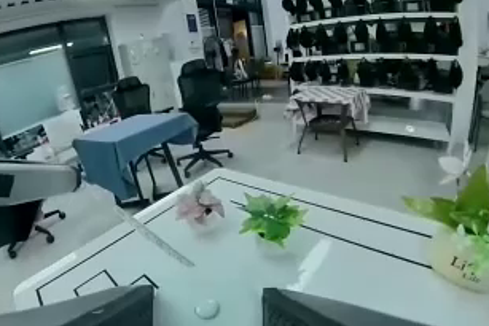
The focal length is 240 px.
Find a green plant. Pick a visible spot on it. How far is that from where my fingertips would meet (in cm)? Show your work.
Where the fingertips would meet: pixel (195, 283), depth ≈ 10.7 cm
Green plant: pixel (271, 220), depth ≈ 35.0 cm
Forward = object depth - fingertip depth = 35.0 - 10.7 = 24.3 cm
Right of the fingertips ≈ 9.9 cm
Down from the fingertips ≈ 2.2 cm
Distance = √(forward² + right² + down²) = √(24.3² + 9.9² + 2.2²) = 26.3 cm
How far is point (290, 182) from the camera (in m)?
2.16
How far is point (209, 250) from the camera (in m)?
0.42
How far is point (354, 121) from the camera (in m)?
2.48
